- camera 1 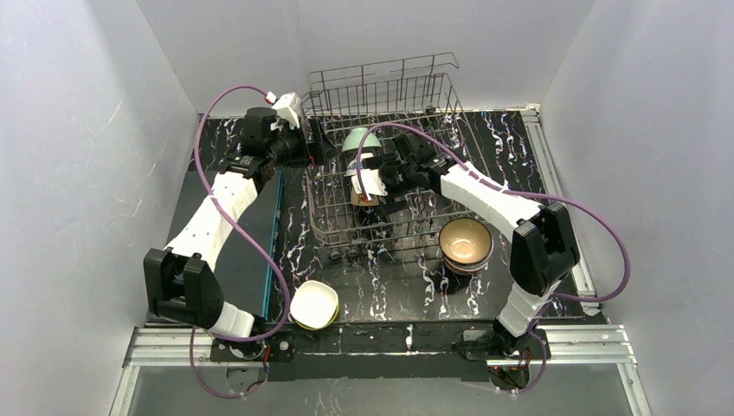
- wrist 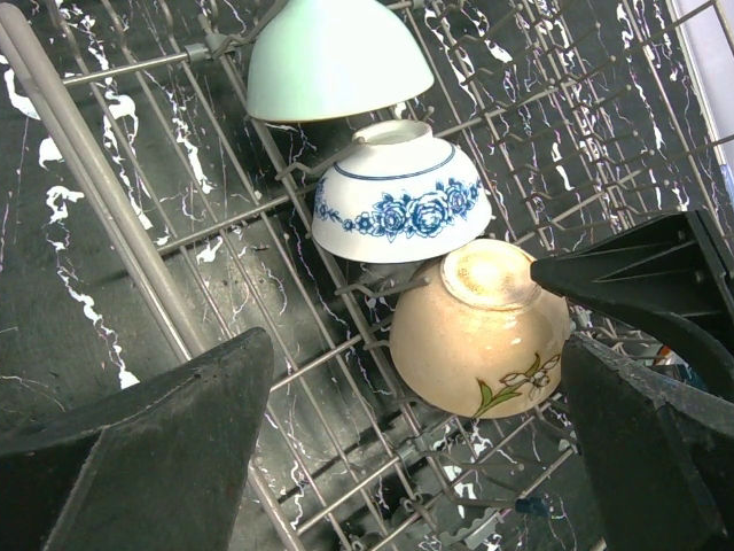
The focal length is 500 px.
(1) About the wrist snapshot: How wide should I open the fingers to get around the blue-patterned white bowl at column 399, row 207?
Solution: 102 mm
